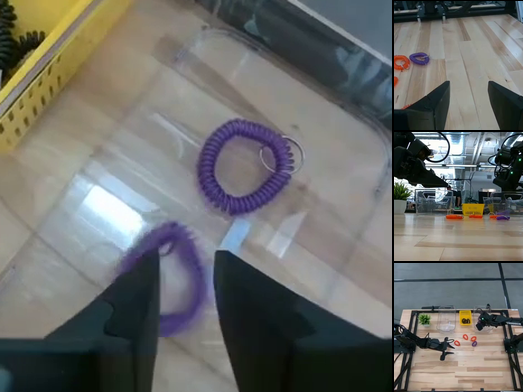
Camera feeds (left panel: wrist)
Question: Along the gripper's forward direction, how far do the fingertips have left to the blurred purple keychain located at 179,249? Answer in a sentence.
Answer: That'd be 7.1 cm.

